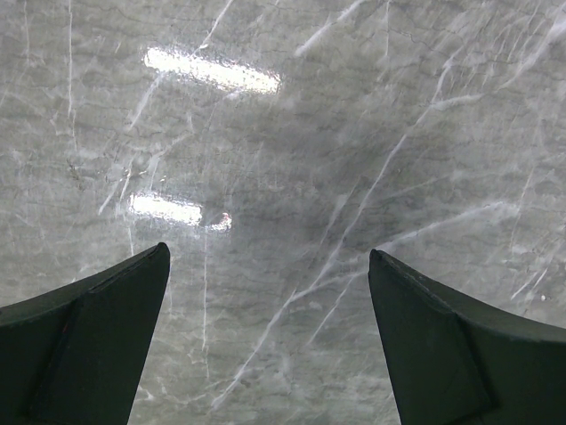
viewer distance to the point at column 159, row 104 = 19.7 cm
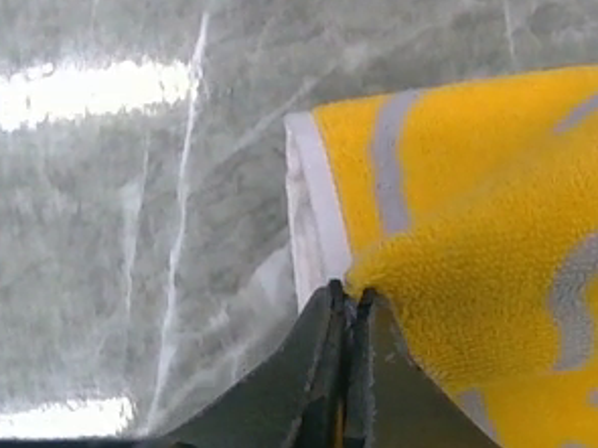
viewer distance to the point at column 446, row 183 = 17.9 cm
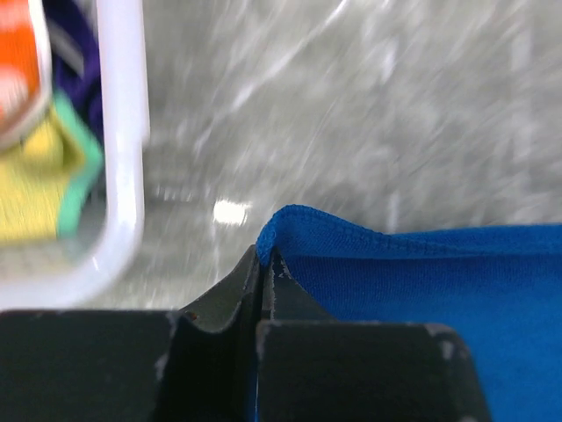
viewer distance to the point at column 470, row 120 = 24.7 cm
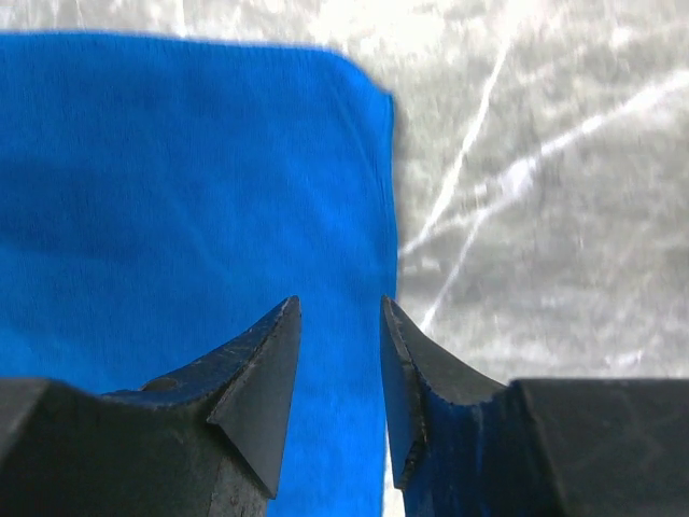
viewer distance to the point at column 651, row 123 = 17.7 cm
